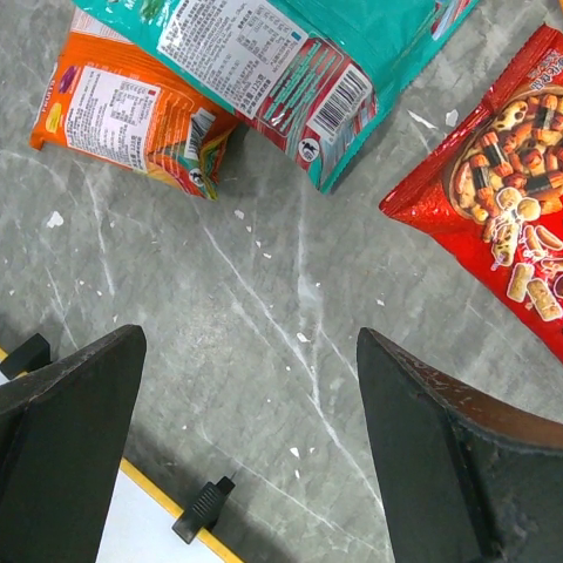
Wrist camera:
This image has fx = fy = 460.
(1) L/R offset to the orange pack at [116, 106] from the tips? Roughly is fine.
Solution: 9 centimeters to the left
(2) Is the pointing axis of your fingers within 4 centimeters of the teal pack at [311, 70]?
Solution: yes
(3) How distant is the small red pack at [530, 192] from the gripper fingertips? Roughly is fine.
Solution: approximately 14 centimeters
(4) Would the hand remain short of the orange pack at [116, 106] following a 9 centimeters forward move along its axis?
Solution: yes
(5) How far forward of the tool tip is the teal pack at [311, 70], along the tool axis? Roughly is fine.
Solution: approximately 14 centimeters
